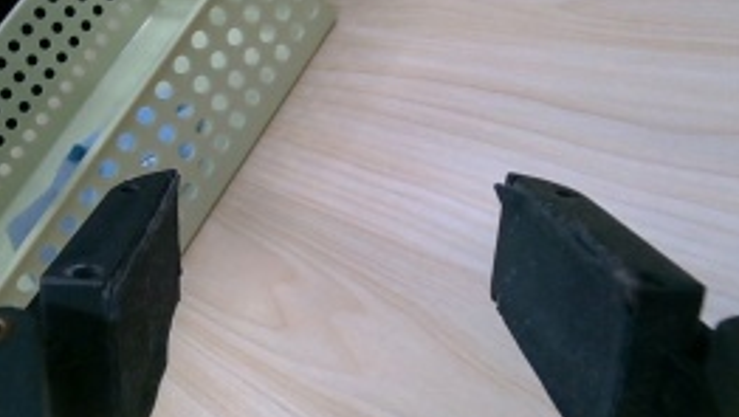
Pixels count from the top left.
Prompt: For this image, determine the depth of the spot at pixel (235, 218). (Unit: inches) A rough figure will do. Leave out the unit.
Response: 12

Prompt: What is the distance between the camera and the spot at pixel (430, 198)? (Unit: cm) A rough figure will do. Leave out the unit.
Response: 27

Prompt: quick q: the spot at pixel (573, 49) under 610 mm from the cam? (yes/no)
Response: Yes.

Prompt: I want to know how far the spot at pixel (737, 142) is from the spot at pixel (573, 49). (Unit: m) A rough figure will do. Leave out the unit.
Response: 0.07

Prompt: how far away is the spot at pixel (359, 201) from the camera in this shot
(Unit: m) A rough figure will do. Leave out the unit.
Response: 0.28

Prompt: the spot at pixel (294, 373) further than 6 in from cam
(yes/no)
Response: Yes.

